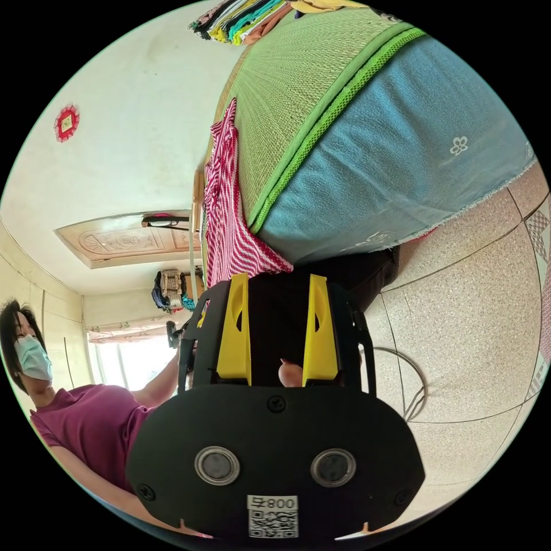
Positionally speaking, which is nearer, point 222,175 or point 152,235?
point 222,175

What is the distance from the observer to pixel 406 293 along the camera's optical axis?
0.47 metres

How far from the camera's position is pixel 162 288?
2009 millimetres

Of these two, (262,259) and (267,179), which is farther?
(262,259)

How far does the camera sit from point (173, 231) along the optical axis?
5.246ft

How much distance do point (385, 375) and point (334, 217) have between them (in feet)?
2.49

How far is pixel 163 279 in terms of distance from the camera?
207.9cm

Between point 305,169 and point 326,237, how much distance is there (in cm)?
9.2

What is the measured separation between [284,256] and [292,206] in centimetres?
8.9

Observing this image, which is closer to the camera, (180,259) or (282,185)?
(282,185)

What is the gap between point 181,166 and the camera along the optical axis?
2.834 feet

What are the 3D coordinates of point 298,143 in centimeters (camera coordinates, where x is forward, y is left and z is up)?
(10.1, -1.9, 11.1)

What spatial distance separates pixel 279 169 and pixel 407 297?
612 mm

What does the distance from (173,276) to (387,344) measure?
2645 millimetres

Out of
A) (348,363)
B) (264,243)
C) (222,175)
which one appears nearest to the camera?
(348,363)

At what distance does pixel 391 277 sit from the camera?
0.47 metres

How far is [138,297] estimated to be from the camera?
97.76 inches

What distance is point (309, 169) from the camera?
4.51 inches

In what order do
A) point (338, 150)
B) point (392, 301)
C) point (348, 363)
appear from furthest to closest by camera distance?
point (392, 301)
point (338, 150)
point (348, 363)

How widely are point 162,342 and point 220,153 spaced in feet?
11.18

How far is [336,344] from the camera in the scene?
0.232 feet

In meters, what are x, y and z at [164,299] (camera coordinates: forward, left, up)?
(2.023, 1.611, -0.264)

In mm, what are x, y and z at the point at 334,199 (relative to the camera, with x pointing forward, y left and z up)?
(132, -56, 75)
